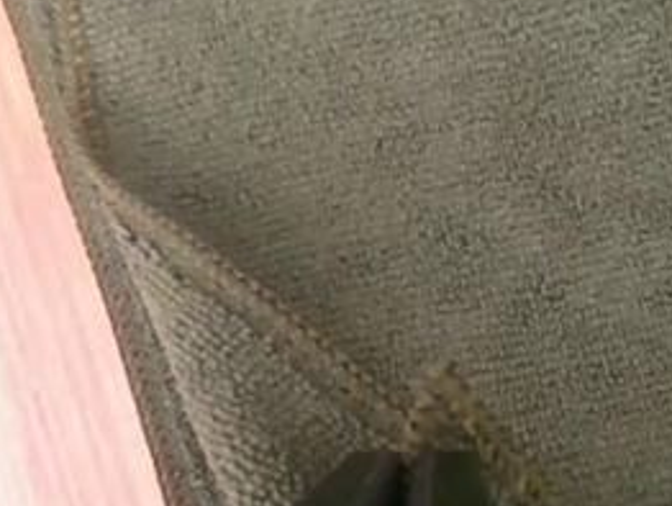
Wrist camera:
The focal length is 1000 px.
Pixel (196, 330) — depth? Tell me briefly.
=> Measured from the camera, pixel (196, 330) is 0.192 m away.
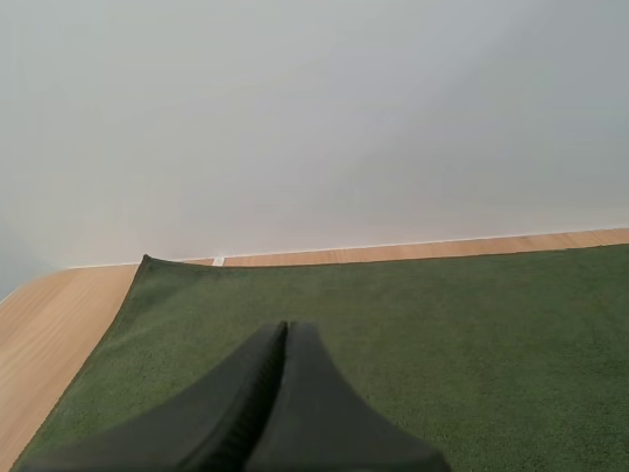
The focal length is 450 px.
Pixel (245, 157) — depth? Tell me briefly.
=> Measured from the camera, pixel (245, 157) is 0.459 m away.
